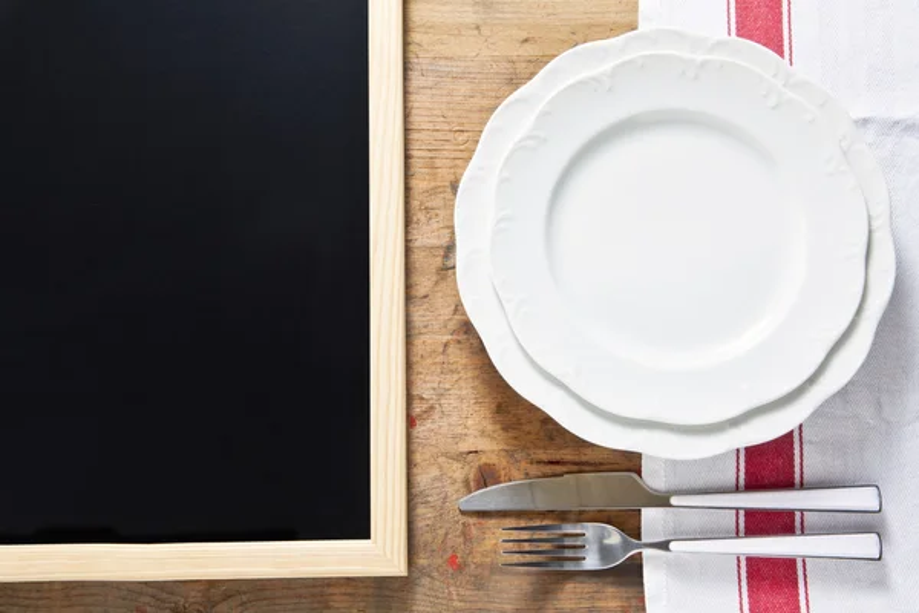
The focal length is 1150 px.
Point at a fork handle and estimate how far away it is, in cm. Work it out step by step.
Position in the image: (786, 546)
Edge pixels: (665, 544), (879, 546)
Size in the image = √((879 − 665)² + (546 − 544)²) = 214 px
Physical size ≈ 11.8 cm
Distance from the camera = focal length × physical size / size in the image = 1150 × 11.8 / 214 = 63.4 cm
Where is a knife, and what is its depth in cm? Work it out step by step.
Position in the image: (647, 497)
Edge pixels: (466, 497), (879, 500)
Size in the image = √((879 − 466)² + (500 − 497)²) = 413 px
Physical size ≈ 23.1 cm
Distance from the camera = focal length × physical size / size in the image = 1150 × 23.1 / 413 = 64.3 cm
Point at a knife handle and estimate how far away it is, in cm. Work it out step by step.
Position in the image: (788, 500)
Edge pixels: (670, 500), (879, 498)
Size in the image = √((879 − 670)² + (500 − 498)²) = 209 px
Physical size ≈ 11.6 cm
Distance from the camera = focal length × physical size / size in the image = 1150 × 11.6 / 209 = 63.8 cm
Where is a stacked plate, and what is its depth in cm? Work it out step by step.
Position in the image: (674, 242)
Edge pixels: (469, 166), (876, 322)
Size in the image = √((876 − 469)² + (322 − 166)²) = 436 px
Physical size ≈ 23.3 cm
Distance from the camera = focal length × physical size / size in the image = 1150 × 23.3 / 436 = 61.5 cm
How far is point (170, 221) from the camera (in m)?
0.65
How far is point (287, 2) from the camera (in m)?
0.65
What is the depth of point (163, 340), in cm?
64.5
